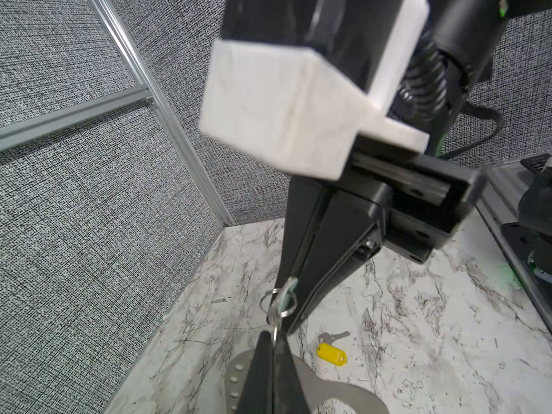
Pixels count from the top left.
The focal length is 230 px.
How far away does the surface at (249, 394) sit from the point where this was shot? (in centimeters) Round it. Somewhere near 6 cm.
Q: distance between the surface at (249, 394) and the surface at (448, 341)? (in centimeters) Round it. The distance is about 38 cm.
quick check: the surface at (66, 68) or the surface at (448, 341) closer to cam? The surface at (448, 341), it seems.
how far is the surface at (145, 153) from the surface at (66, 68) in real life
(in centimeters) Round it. About 23 cm.
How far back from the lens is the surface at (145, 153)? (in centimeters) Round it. Around 66 cm.
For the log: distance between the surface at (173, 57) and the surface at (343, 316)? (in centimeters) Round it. Around 72 cm, point to point.
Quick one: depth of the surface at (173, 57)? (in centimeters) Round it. Close to 63 cm.
